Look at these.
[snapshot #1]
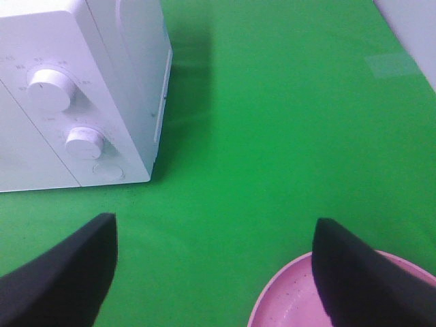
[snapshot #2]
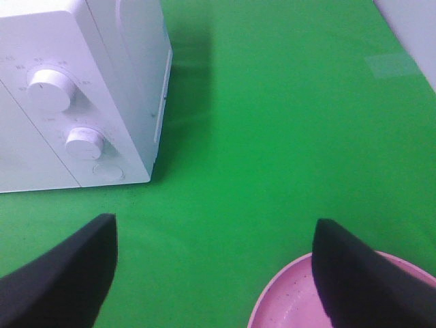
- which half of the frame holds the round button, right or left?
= left
